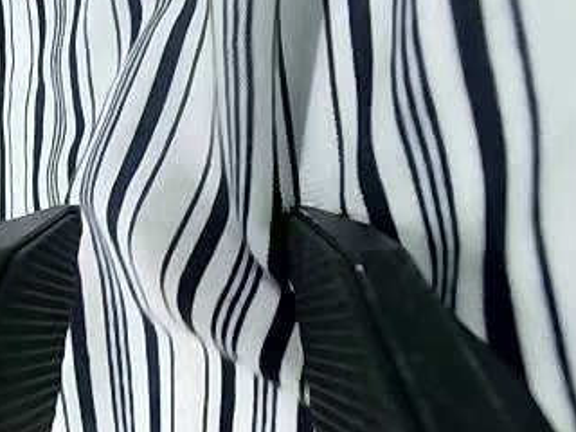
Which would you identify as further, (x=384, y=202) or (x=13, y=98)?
(x=13, y=98)

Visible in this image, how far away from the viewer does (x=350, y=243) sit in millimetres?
79

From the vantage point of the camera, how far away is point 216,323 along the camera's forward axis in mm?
107

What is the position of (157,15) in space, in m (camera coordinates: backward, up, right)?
(-0.109, 0.042, -0.027)

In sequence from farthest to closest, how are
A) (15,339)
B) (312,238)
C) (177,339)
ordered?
(177,339)
(312,238)
(15,339)

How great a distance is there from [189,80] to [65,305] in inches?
1.91

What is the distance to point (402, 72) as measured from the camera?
8.9cm

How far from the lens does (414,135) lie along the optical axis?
0.089 meters

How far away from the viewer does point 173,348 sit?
11.5 cm

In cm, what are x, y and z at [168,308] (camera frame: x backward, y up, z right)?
(-11.4, -2.0, -2.5)

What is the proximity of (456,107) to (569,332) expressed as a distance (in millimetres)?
35

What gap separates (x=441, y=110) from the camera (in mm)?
88

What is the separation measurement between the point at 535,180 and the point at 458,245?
0.015 meters

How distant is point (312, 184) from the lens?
10.0 centimetres

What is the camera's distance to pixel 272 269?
0.101 meters

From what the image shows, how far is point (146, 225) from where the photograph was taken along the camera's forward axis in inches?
4.47

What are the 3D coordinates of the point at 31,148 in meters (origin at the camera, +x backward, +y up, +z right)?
(-0.143, 0.019, -0.071)

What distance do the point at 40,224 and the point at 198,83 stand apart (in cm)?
4.2

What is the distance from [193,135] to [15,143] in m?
0.075

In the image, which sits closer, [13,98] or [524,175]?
[524,175]

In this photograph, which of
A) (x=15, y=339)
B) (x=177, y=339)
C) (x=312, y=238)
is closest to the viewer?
(x=15, y=339)
